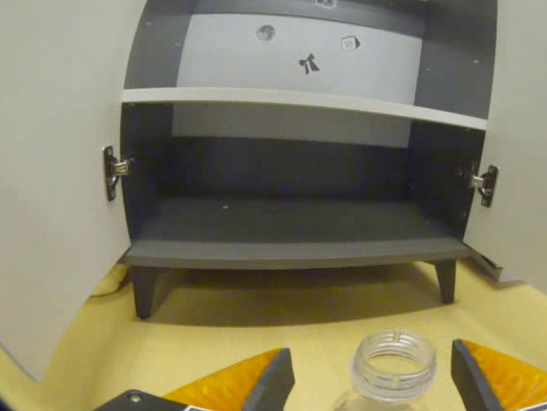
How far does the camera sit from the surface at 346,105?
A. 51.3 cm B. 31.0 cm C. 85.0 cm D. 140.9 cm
B

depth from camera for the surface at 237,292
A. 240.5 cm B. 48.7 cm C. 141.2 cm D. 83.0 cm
B

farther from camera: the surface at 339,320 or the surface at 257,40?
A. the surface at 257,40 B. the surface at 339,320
A

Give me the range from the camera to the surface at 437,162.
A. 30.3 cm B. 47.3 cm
B

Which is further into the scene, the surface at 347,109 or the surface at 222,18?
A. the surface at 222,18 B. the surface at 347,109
A

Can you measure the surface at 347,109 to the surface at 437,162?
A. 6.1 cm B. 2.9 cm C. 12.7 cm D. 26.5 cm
D

